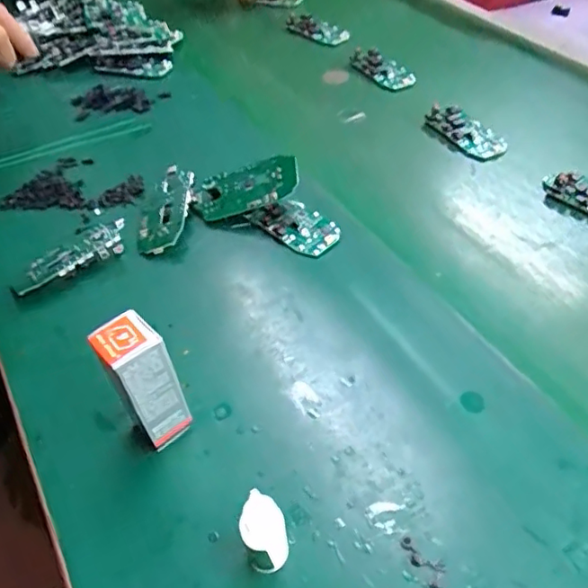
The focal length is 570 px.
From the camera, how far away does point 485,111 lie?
621mm

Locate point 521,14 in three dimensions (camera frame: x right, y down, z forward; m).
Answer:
(0.323, -0.396, 0.801)

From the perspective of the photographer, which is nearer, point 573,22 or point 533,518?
point 533,518

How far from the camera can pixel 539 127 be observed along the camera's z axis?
60.2 centimetres

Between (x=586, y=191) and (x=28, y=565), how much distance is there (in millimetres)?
1055

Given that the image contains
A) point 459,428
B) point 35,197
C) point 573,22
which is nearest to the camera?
point 459,428

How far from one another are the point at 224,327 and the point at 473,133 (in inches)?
13.65

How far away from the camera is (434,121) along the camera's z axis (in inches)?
23.25

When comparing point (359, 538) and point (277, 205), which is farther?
point (277, 205)

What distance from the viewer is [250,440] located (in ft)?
1.150

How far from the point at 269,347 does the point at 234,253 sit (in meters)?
0.099

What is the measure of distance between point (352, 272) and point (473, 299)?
0.308ft

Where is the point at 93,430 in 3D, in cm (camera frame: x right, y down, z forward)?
(-13.2, 9.0, 37.4)

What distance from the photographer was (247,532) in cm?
27.2

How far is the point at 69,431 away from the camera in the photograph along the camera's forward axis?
0.383m

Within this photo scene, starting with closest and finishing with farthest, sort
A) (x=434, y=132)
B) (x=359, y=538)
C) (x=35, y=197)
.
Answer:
1. (x=359, y=538)
2. (x=35, y=197)
3. (x=434, y=132)

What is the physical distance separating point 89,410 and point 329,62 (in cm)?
50.9

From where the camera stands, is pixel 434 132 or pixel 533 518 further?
pixel 434 132

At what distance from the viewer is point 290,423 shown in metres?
0.357

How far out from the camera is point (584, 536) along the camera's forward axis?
30.4cm

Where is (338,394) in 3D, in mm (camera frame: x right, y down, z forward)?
(29, 66, 372)

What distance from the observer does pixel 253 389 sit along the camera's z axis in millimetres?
376
